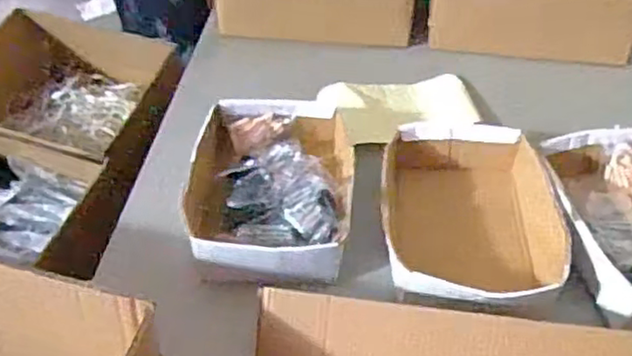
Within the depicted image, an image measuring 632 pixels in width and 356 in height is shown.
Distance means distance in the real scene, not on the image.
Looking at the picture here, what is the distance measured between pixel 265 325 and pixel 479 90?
58.7 cm

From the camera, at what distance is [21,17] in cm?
126.5

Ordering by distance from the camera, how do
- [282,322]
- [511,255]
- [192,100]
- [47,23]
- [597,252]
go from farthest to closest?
[47,23]
[192,100]
[511,255]
[597,252]
[282,322]

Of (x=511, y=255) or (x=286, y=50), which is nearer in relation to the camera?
(x=511, y=255)

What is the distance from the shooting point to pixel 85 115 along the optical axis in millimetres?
1241

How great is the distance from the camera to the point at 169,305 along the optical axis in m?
0.86

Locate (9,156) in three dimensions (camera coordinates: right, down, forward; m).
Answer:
(-0.513, -0.036, 1.098)

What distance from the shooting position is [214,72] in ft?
3.32

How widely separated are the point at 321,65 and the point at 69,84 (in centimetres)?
52.5

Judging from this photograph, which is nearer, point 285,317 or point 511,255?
point 285,317

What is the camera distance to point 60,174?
1121 mm

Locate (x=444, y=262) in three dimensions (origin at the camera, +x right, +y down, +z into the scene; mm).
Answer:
(154, 101, 786)

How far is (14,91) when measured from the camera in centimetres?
127.1

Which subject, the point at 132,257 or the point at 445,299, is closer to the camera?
the point at 445,299

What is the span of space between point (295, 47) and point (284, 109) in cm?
23.2

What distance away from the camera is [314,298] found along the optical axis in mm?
619

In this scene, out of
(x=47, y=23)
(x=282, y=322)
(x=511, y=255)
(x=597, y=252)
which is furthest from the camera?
(x=47, y=23)

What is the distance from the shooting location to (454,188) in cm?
86.0

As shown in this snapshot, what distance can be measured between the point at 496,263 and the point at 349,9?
504 mm

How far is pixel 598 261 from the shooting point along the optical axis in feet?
2.29

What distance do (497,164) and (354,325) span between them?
0.36 meters

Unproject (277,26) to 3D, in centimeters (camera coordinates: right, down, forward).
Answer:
(-6.3, -24.5, 106.4)

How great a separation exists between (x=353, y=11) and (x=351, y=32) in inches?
1.35
